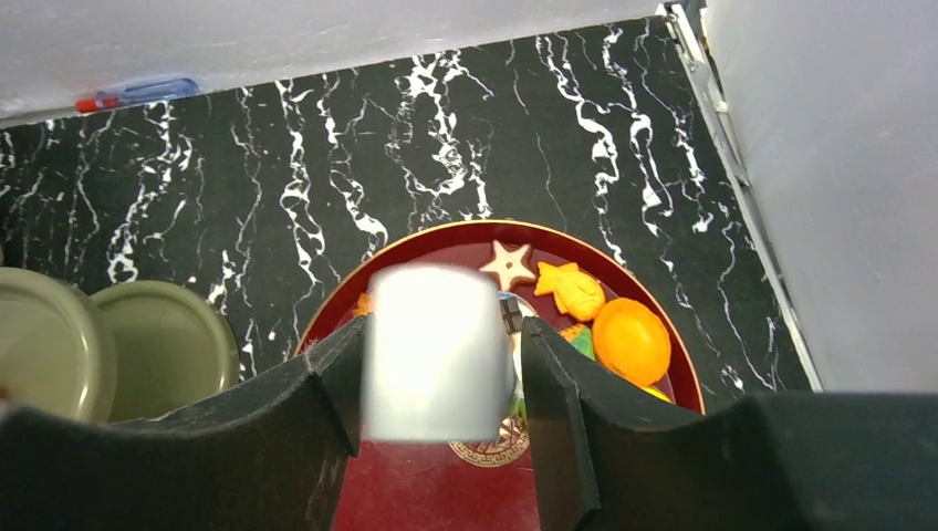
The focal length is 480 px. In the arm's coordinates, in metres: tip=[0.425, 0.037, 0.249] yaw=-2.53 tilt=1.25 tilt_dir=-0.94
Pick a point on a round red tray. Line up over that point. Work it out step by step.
Round red tray: pixel (454, 486)
Spot straight below the gripper: (444, 327)
Error right in the image ≈ -0.019 m (measured in the arm's xy plane; from this camera angle, the point appears right of the landing spot)
Error up in the image ≈ -0.058 m
Image right, in the arm's axes = (cos(yaw), sin(yaw)) = (cos(-2.53), sin(-2.53)) = (-0.819, -0.574)
Image up, in the arm's axes = (-sin(yaw), cos(yaw)) = (0.574, -0.819)
Move = error right × image right + error up × image up = -0.019 × (-0.819, -0.574) + (-0.058) × (0.574, -0.819) = (-0.018, 0.058) m
New position = tip + move = (0.425, 0.037) + (-0.018, 0.058) = (0.407, 0.095) m
Distance to move = √((-0.018)² + 0.058²) = 0.061 m
Lined up to begin with (within 0.02 m)? 0.061 ≥ 0.02, so no
